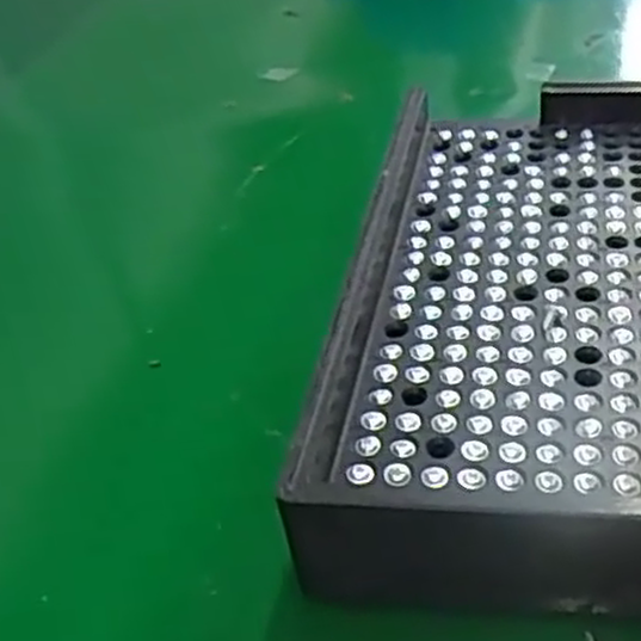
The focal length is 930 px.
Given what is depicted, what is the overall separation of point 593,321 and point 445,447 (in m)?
0.04

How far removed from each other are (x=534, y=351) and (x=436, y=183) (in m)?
0.06

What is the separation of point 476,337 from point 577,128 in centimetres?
8.2

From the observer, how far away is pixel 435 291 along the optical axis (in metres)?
0.18

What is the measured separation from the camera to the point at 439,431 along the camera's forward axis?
154 mm

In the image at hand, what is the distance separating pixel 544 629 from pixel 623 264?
7.8 centimetres

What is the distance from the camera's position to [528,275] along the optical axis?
184 mm

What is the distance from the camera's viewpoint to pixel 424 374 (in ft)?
0.55

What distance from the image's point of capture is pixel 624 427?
0.15 metres

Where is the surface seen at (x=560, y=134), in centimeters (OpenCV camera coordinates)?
(6.0, -4.6, 22.6)

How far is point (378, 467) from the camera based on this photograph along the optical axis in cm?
15.0

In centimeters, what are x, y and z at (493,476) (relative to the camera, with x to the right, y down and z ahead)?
(2.7, 2.5, 14.5)

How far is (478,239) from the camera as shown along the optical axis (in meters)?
0.20

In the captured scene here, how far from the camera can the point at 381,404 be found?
162mm

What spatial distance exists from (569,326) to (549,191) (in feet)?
0.16

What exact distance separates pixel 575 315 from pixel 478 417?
3.2cm

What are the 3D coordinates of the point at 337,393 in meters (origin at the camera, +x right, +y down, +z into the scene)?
(0.003, 0.012, 0.152)

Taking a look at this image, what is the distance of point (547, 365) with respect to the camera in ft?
0.53
